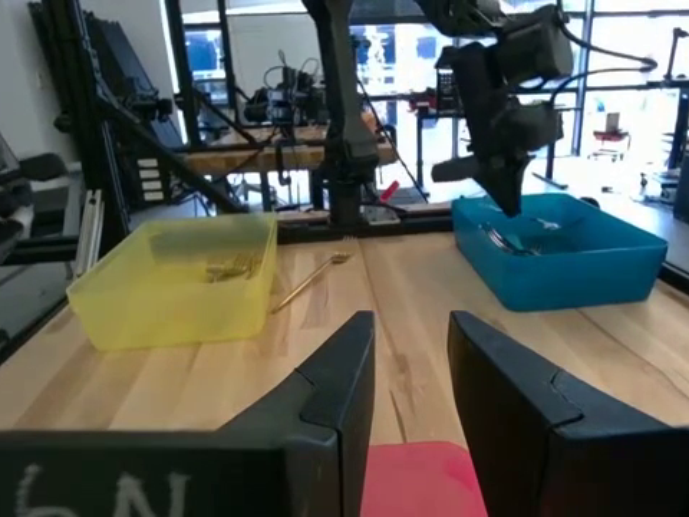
Tell me the distance from the viewpoint to the point at (583, 249). In centimetres, please.
Answer:
62.7 centimeters
Is the distance from the camera to the point at (284, 29) smaller than the distance from the camera to the point at (587, 306)? Answer yes or no.
Answer:
no
How much distance separates the camera from the point at (386, 418)? In centimetres, please.
Answer:
35.0 centimeters
what is distance of the point at (520, 320) to the camera
In centimetres, please.
Answer:
47.3 centimeters
Does the point at (669, 155) or the point at (425, 331) sit farther from the camera?
Answer:
the point at (669, 155)
Please determine how far apart the point at (583, 249) and the point at (425, 331) are. In centimetres, please.
Answer:
31.1 centimeters
